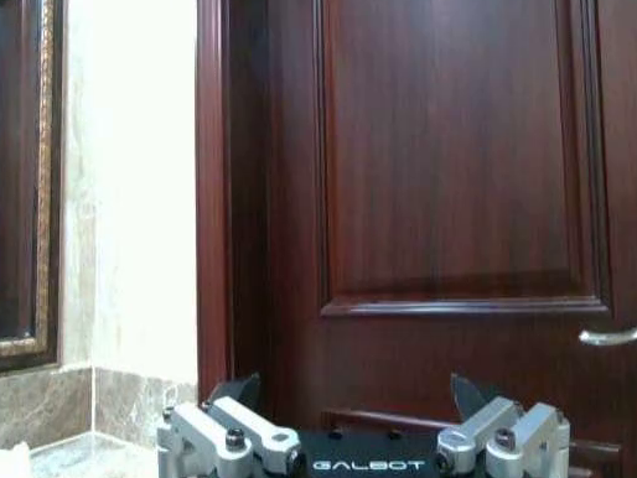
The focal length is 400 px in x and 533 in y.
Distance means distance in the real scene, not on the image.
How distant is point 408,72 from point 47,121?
773mm

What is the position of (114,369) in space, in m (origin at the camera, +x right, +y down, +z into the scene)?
(-0.453, 0.219, 0.914)

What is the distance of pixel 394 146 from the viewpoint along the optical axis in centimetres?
67.2

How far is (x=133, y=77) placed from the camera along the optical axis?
3.180 ft

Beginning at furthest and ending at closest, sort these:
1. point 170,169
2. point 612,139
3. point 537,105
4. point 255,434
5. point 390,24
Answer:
1. point 170,169
2. point 390,24
3. point 537,105
4. point 612,139
5. point 255,434

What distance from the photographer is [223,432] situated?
0.456 feet

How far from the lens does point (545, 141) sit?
54.3cm

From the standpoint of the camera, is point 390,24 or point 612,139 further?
point 390,24

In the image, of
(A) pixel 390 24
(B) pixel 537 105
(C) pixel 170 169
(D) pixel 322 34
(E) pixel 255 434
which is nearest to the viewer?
(E) pixel 255 434

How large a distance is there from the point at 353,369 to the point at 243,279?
238 mm

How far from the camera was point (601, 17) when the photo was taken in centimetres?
51.5

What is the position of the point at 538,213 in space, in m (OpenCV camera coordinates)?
(0.304, -0.026, 0.543)

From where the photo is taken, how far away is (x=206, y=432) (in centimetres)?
13.7

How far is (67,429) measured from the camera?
90.2 cm

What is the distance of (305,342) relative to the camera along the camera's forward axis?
75.3 cm

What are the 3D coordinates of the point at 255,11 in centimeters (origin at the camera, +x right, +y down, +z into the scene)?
(-12.2, -34.0, 81.9)

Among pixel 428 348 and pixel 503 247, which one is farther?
pixel 428 348

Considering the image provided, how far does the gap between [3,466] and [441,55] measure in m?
0.832

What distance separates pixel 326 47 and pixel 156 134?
40.4 centimetres

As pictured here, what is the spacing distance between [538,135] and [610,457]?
1.070 feet

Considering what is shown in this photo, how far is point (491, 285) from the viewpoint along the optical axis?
1.883 feet

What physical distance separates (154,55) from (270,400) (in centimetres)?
62.7

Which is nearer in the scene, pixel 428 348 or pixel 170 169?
pixel 428 348
